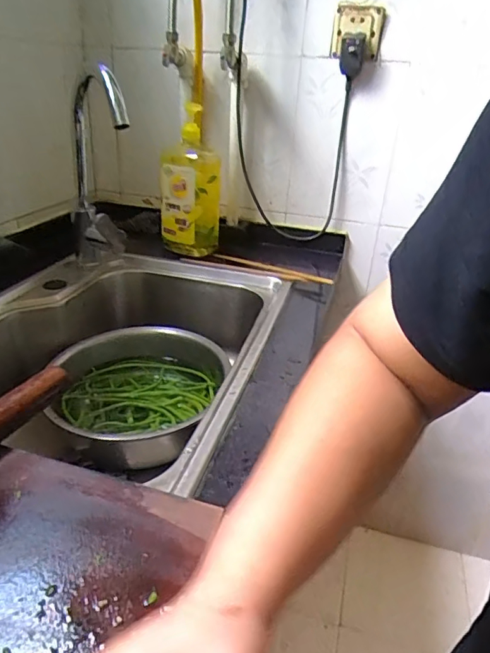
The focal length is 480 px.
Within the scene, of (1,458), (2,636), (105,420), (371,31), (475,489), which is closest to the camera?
(2,636)

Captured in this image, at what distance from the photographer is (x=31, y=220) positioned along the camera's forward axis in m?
0.992

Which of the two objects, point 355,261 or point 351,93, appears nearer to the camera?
point 351,93

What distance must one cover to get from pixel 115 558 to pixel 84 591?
0.092 ft

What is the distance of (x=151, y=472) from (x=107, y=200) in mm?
742

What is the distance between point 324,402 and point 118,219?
2.936 ft

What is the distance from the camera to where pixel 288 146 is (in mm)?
978

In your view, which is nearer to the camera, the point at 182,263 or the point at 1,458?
the point at 1,458

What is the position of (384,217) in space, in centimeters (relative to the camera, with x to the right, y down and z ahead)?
(28.0, -21.9, 97.2)

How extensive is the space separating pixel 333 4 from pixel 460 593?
138.5 centimetres

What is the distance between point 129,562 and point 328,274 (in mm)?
752

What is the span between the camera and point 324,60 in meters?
0.896

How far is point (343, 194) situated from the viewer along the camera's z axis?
0.987 metres

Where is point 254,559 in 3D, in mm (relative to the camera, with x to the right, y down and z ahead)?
(5, 117, 244)

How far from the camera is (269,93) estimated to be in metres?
0.935

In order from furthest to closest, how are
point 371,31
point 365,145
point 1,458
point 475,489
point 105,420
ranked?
point 475,489 → point 365,145 → point 371,31 → point 105,420 → point 1,458

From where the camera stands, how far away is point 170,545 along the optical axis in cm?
35.1

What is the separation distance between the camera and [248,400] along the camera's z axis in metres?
0.557

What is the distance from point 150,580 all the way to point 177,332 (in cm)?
57.9

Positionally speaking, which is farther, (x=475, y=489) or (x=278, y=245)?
(x=475, y=489)

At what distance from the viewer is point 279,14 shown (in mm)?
876

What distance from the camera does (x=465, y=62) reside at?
2.788 ft

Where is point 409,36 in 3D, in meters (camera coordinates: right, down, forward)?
(0.292, -0.516, 0.859)
